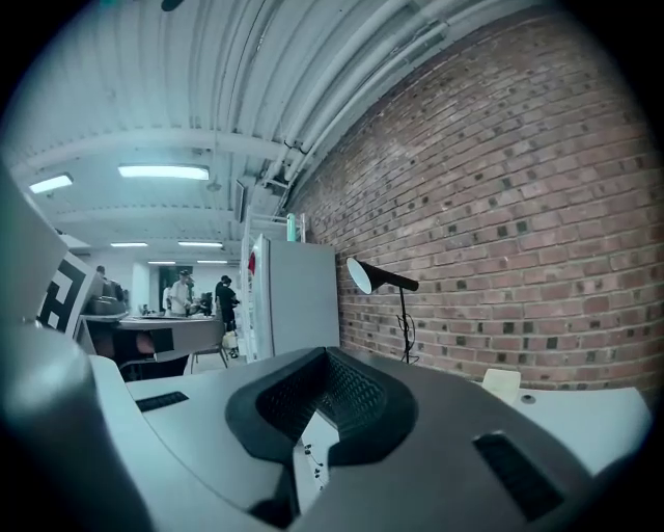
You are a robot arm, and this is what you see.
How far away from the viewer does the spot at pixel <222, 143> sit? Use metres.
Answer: 1.138 metres.
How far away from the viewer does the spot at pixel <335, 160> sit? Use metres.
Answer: 1.266 metres.
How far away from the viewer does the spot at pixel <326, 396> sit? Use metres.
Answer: 0.095 metres.
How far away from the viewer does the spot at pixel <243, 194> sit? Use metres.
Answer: 1.909 metres.
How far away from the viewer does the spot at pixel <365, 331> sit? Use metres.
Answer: 0.960 metres.
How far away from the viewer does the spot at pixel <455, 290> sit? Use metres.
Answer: 0.548 metres.
